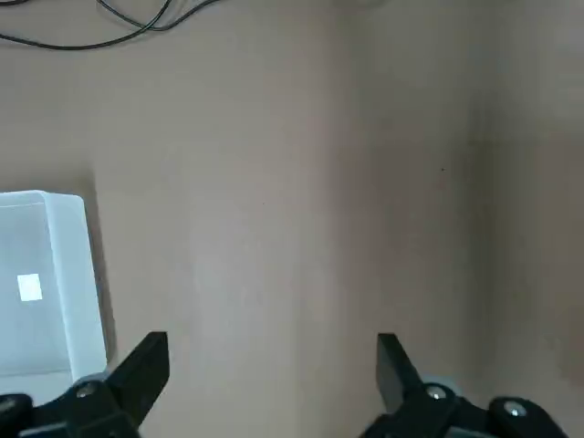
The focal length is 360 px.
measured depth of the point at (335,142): 58.2 centimeters
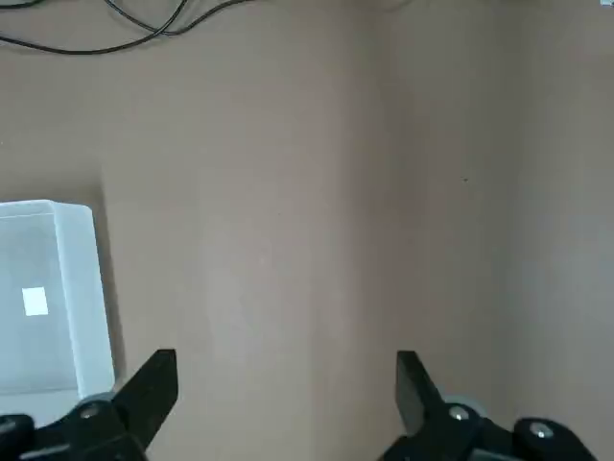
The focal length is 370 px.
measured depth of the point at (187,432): 62.8 centimeters
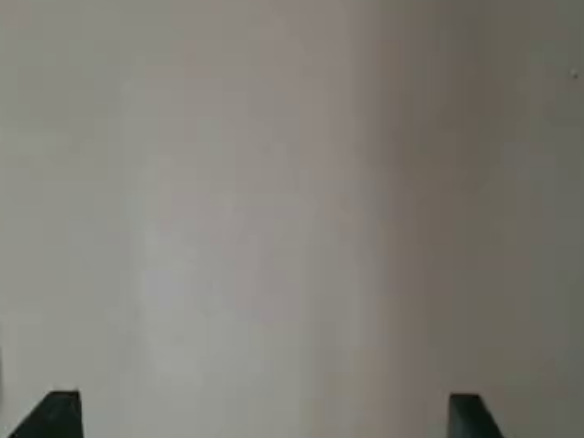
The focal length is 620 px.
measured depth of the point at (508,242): 59.5 centimeters
